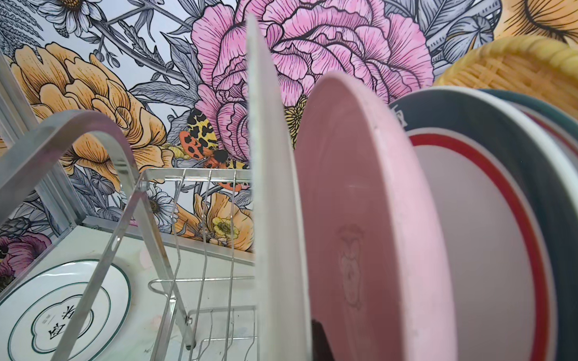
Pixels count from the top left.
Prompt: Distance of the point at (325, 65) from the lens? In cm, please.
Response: 34.2

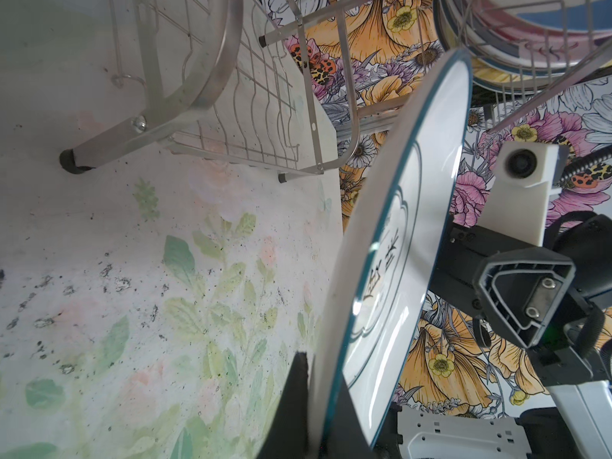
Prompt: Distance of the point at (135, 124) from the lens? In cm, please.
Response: 14.4

